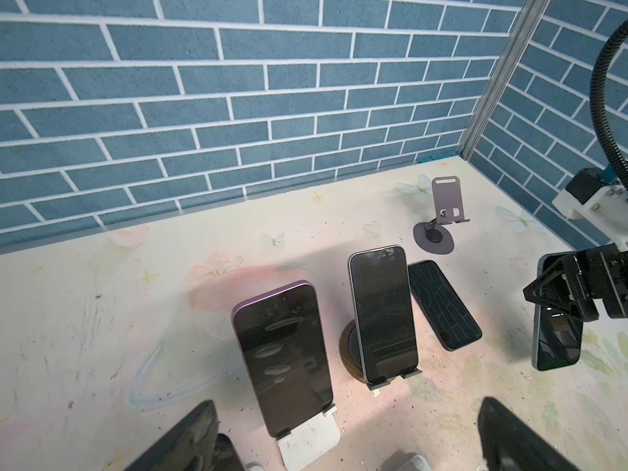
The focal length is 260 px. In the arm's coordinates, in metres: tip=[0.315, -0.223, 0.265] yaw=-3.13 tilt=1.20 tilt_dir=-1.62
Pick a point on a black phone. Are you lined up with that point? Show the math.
Black phone: at (453, 324)
Where the gripper would land if lowered vertically: (311, 468)
Error right in the image ≈ 0.204 m
Error up in the image ≈ 0.166 m
Image right, in the arm's axes = (cos(yaw), sin(yaw)) = (cos(-3.13), sin(-3.13)) = (-1.000, -0.012)
Image up, in the arm's axes = (-sin(yaw), cos(yaw)) = (0.012, -1.000)
Move = error right × image right + error up × image up = 0.204 × (-1.000, -0.012) + 0.166 × (0.012, -1.000) = (-0.202, -0.168) m
Goal = tip + move = (0.315, -0.223) + (-0.202, -0.168) = (0.113, -0.391) m
Length of the move = √((-0.202)² + (-0.168)²) = 0.263 m
Lined up (within 0.02 m)? 0.263 ≥ 0.02, so no
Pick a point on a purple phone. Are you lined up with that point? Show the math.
Purple phone: at (275, 321)
Where the gripper would land if lowered vertically: (311, 468)
Error right in the image ≈ -0.044 m
Error up in the image ≈ 0.079 m
Image right, in the arm's axes = (cos(yaw), sin(yaw)) = (cos(-3.13), sin(-3.13)) = (-1.000, -0.012)
Image up, in the arm's axes = (-sin(yaw), cos(yaw)) = (0.012, -1.000)
Move = error right × image right + error up × image up = -0.044 × (-1.000, -0.012) + 0.079 × (0.012, -1.000) = (0.045, -0.078) m
Goal = tip + move = (0.315, -0.223) + (0.045, -0.078) = (0.360, -0.301) m
Length of the move = √(0.045² + (-0.078)²) = 0.090 m
Lined up (within 0.02 m)? 0.090 ≥ 0.02, so no
